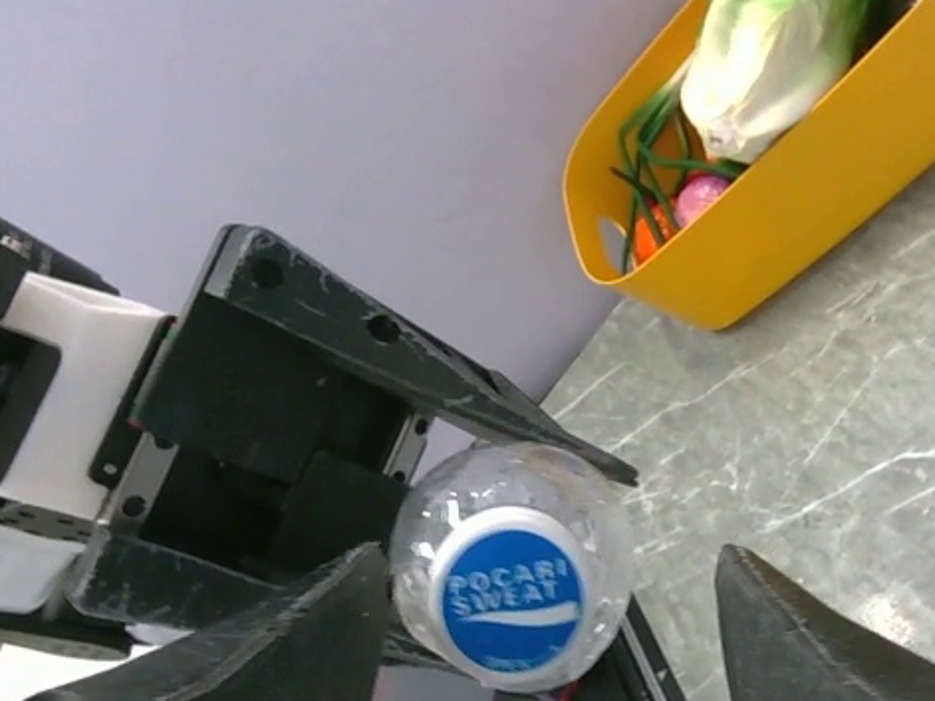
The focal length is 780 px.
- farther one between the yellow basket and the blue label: yellow basket
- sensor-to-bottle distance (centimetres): 14.2
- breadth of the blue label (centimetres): 2.6
